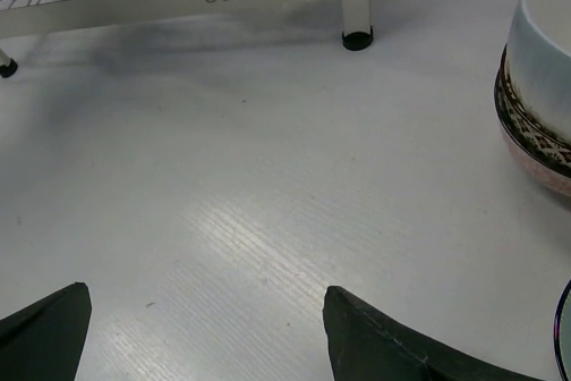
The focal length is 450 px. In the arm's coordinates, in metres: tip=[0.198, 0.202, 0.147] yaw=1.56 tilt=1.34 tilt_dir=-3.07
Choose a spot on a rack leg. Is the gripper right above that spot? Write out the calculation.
Rack leg: pixel (358, 36)
Spot straight below the gripper: (294, 367)
Gap right in the picture ≈ 0.070 m
Gap up in the picture ≈ 0.241 m
Picture right, in the arm's axes = (cos(yaw), sin(yaw)) = (cos(1.56), sin(1.56)) = (0.011, 1.000)
Picture up, in the arm's axes = (-sin(yaw), cos(yaw)) = (-1.000, 0.011)
Move = gap right × picture right + gap up × picture up = 0.070 × (0.011, 1.000) + 0.241 × (-1.000, 0.011) = (-0.240, 0.073) m
Target = tip + move = (0.198, 0.202) + (-0.240, 0.073) = (-0.042, 0.275) m
Distance to move = √((-0.240)² + 0.073²) = 0.251 m
Lined up (within 0.02 m)? 0.251 ≥ 0.02, so no
